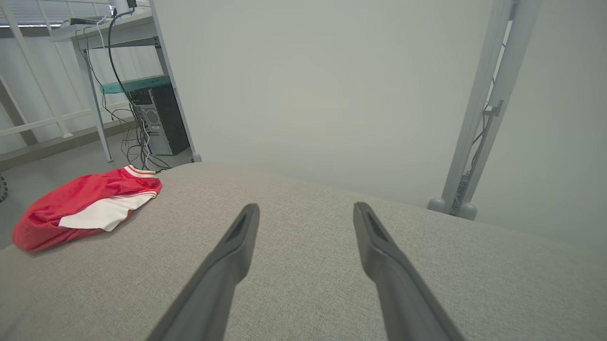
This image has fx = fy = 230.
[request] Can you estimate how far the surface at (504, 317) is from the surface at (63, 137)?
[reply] 110.4in
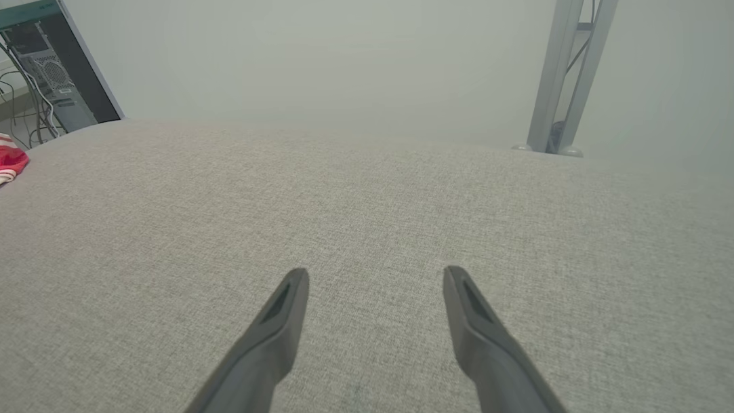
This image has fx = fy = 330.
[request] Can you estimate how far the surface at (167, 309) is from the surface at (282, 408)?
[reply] 3.5in
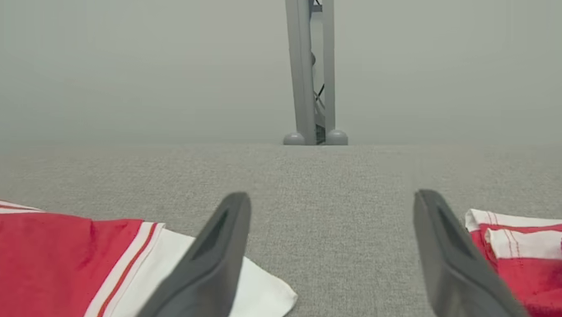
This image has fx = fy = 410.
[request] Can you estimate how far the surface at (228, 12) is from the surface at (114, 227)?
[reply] 17.2in
